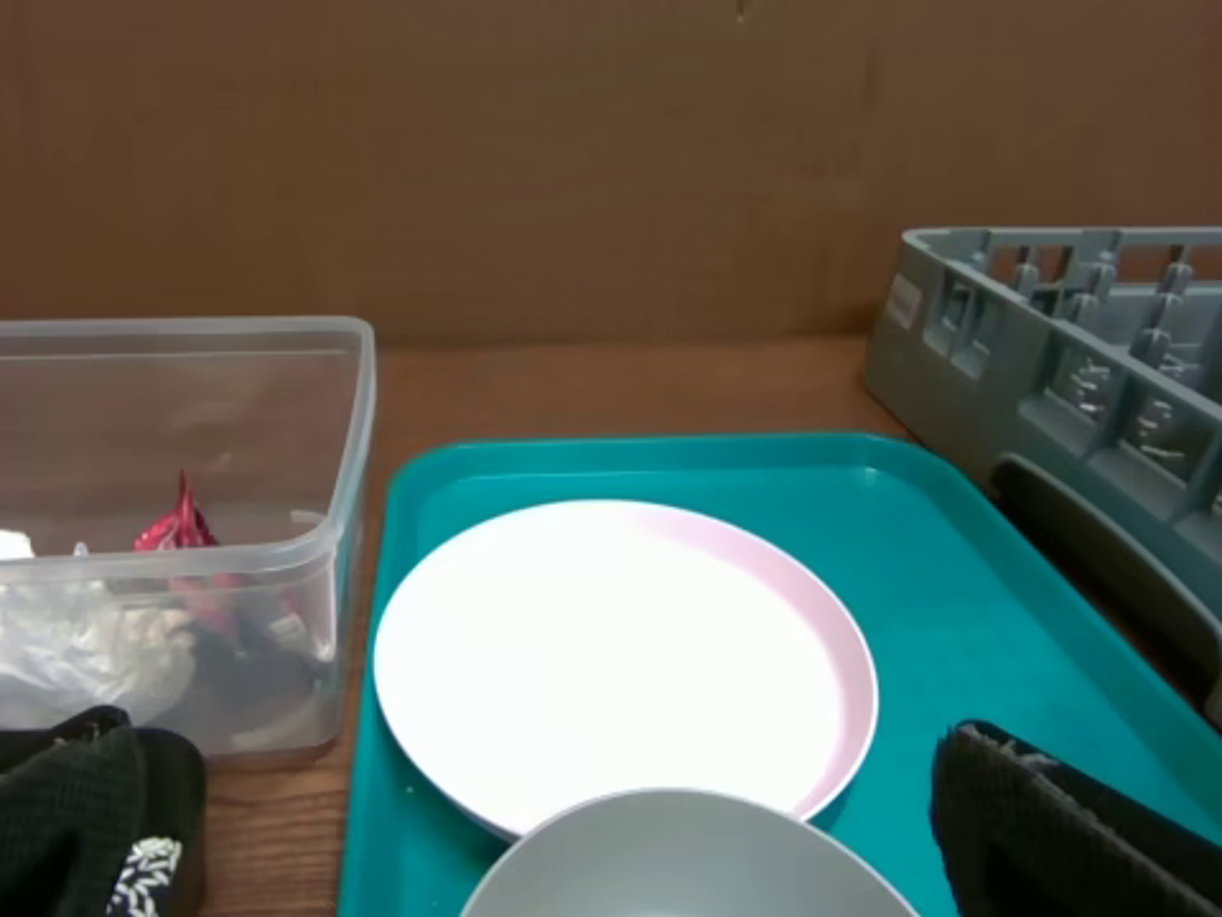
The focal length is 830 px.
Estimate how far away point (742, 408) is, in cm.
53.3
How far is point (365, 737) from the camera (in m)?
0.280
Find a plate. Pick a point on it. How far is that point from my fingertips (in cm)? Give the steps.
Where the fingertips would meet: pixel (533, 754), depth ≈ 9.5 cm
Plate: pixel (622, 653), depth ≈ 33.1 cm
Ahead = object depth - fingertip depth = 33.1 - 9.5 = 23.6 cm
Right of the fingertips ≈ 3.3 cm
Down from the fingertips ≈ 4.3 cm
Distance = √(ahead² + right² + down²) = √(23.6² + 3.3² + 4.3²) = 24.2 cm
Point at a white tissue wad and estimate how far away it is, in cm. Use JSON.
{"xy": [21, 653], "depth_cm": 24.4}
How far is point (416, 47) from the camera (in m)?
0.503
